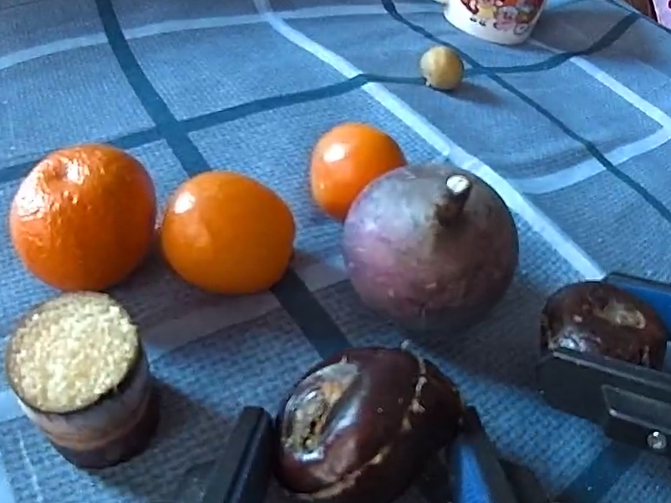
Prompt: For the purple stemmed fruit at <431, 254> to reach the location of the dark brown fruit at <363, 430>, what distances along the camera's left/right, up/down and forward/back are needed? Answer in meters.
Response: 0.018 left / 0.037 down / 0.032 back

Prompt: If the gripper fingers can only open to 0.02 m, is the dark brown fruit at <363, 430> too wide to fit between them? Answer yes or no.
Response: Yes.

